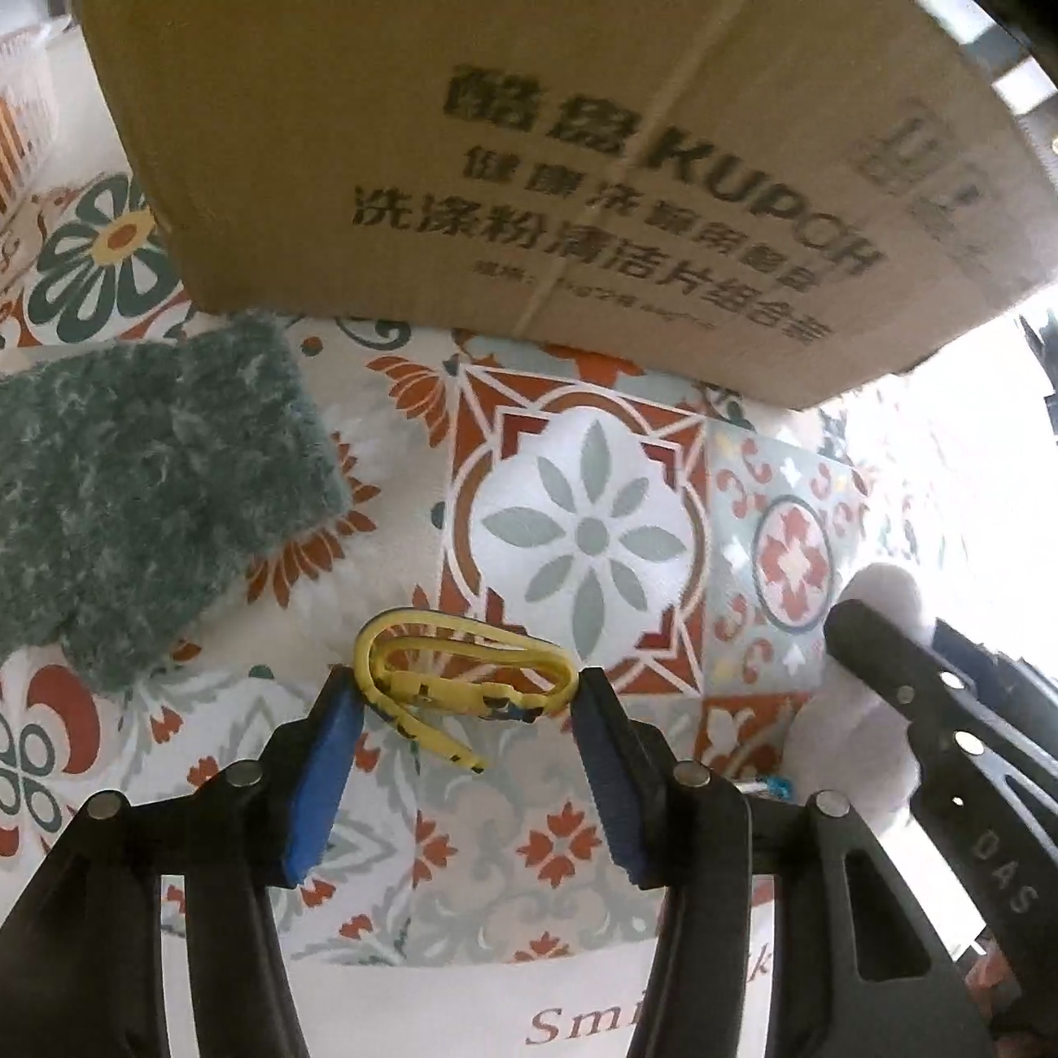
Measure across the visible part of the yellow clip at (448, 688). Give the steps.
Actual span ≈ 4.4 cm
Opposite edges: (353, 659), (538, 715)
Span in the image = sqrt((538 - 353)^2 + (715 - 659)^2) = 193 px
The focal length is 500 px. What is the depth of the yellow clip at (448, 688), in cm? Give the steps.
Distance from the camera = focal length * actual span / span in the image = 500 * 4.4 / 193 = 11.4 cm
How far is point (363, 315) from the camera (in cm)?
13.6
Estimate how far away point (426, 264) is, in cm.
11.1
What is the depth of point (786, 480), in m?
0.170
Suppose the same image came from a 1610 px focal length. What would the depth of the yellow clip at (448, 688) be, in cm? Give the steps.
Distance from the camera = focal length * actual span / span in the image = 1610 * 4.4 / 193 = 36.7 cm
